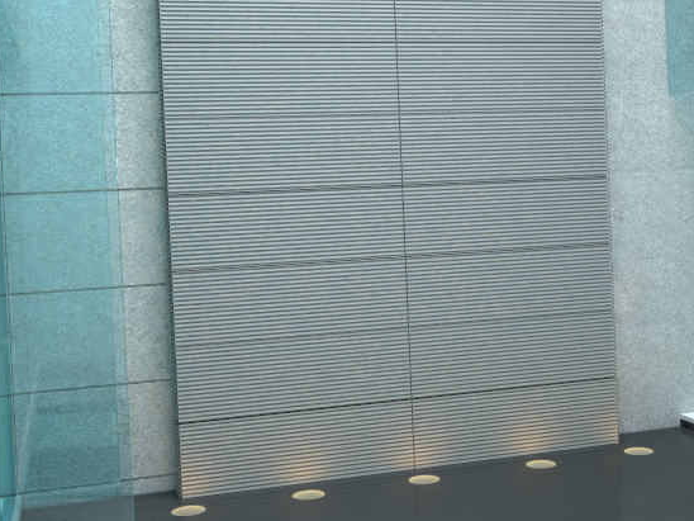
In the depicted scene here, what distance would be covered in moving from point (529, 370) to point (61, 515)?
262 centimetres

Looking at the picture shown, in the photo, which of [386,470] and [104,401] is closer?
[104,401]

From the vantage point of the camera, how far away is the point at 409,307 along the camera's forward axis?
4.89 meters

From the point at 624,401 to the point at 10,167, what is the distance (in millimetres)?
3454

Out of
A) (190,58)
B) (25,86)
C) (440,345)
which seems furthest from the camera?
(440,345)

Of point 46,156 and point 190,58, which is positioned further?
point 190,58

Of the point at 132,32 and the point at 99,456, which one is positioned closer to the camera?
the point at 99,456

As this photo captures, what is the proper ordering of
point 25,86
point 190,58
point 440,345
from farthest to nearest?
point 440,345 > point 190,58 > point 25,86

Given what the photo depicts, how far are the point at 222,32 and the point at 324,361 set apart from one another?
1441mm

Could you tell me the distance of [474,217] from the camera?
4.96m

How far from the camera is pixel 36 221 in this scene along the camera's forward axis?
2.87m

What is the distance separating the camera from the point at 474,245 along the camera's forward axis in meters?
4.95

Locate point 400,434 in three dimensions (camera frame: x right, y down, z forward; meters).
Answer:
(0.24, 0.75, 4.93)

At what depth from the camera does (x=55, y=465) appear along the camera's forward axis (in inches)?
115

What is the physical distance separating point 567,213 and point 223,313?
5.27ft

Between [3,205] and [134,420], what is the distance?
2.14 meters

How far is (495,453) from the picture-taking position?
5.02m

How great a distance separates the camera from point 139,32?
475 cm

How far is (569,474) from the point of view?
470 cm

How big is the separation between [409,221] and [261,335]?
31.5 inches

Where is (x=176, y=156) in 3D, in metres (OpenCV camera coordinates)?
(-0.69, -0.43, 4.64)

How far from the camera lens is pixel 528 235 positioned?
16.5ft

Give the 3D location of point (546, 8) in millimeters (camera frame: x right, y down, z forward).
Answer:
(900, -1141, 4976)
